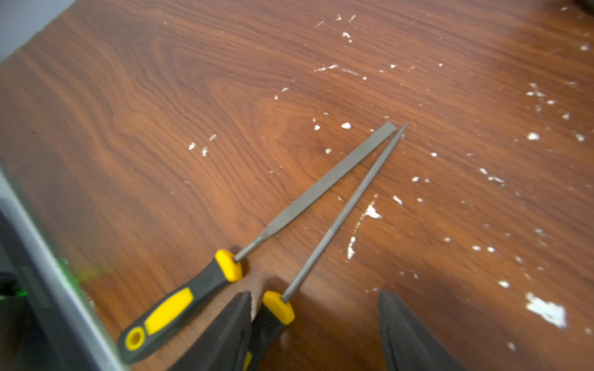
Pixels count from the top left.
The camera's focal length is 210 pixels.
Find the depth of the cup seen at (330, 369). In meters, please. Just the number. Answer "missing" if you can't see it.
missing
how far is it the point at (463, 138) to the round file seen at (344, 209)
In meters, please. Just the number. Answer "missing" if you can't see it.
0.080
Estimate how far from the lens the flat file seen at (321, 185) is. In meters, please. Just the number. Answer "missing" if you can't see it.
0.122
